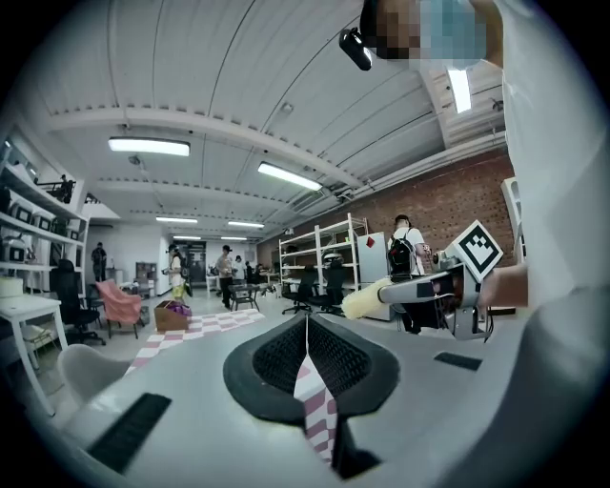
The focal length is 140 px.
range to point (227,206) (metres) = 4.00
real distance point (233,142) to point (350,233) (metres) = 2.56
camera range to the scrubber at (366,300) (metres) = 0.20
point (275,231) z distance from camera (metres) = 6.20
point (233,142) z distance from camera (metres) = 1.80
